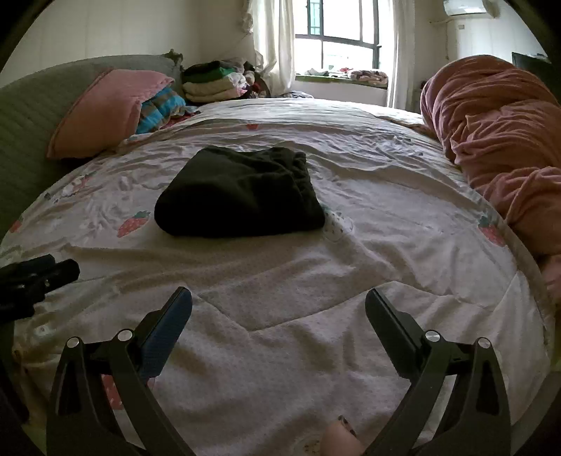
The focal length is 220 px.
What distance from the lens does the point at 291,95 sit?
2.118 metres

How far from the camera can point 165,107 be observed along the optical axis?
75.6 cm

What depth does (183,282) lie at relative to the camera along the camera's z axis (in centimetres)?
18.6

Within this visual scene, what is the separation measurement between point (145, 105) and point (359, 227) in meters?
0.936

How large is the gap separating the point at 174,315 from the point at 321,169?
370 millimetres

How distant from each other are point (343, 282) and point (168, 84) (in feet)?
3.941

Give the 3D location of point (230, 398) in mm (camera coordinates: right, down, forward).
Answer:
(-32, 110, 107)

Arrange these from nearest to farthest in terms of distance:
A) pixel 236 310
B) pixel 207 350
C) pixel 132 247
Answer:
pixel 207 350, pixel 236 310, pixel 132 247

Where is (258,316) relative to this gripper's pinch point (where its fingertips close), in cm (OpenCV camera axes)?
(-1.7, 3.1, 3.1)

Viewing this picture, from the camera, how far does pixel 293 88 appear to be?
228.5 centimetres

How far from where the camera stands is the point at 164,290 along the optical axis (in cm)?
17.8

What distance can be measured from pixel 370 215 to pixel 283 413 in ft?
0.805

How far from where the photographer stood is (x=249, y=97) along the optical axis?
66.09 inches

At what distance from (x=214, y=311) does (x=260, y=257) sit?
0.238ft

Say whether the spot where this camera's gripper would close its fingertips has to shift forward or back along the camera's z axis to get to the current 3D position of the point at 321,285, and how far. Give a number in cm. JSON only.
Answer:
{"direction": "forward", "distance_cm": 5.3}

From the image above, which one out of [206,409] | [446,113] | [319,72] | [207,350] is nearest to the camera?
[206,409]

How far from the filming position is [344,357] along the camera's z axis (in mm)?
129

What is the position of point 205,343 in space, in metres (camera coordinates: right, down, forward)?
(-0.055, 0.085, 0.139)

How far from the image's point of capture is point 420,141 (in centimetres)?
62.4

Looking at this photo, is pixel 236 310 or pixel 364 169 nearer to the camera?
pixel 236 310

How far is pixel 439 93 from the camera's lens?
44.9 centimetres

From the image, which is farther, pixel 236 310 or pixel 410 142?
pixel 410 142

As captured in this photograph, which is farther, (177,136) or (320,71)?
(320,71)

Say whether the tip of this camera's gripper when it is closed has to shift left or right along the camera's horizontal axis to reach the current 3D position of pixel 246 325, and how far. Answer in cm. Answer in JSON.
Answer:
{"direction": "left", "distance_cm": 2.6}

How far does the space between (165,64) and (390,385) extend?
6.792ft

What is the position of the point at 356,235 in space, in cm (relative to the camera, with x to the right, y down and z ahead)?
(8.6, 0.5, 23.0)

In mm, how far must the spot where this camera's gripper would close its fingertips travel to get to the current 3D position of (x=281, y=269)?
69
